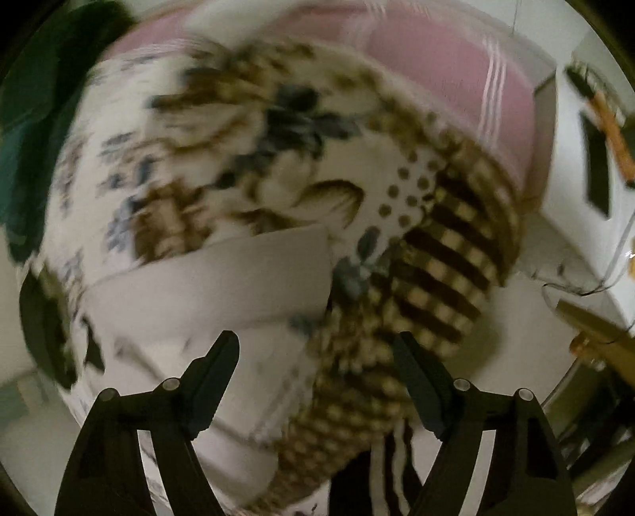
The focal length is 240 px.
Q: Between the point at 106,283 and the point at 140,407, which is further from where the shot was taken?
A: The point at 106,283.
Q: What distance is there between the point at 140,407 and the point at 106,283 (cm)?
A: 15.8 cm.
